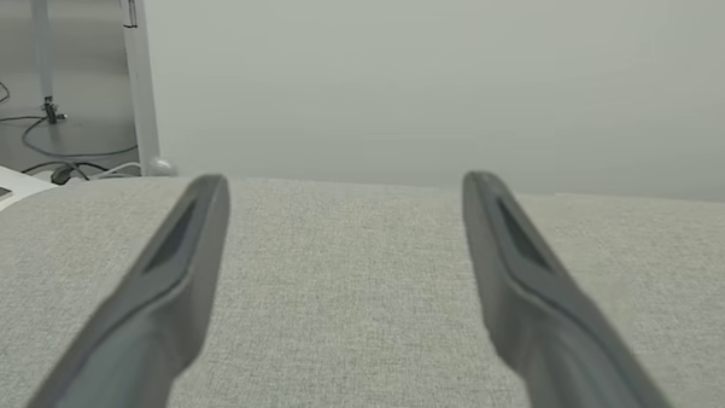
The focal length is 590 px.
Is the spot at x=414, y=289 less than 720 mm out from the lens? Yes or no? Yes
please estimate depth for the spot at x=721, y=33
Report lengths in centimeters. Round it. Approx. 62 cm
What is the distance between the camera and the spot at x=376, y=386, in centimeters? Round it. Approx. 29 cm
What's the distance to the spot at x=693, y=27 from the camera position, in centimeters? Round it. Approx. 62 cm
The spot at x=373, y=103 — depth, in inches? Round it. Approx. 26 in
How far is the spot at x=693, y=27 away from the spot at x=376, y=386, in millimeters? Approx. 543 mm
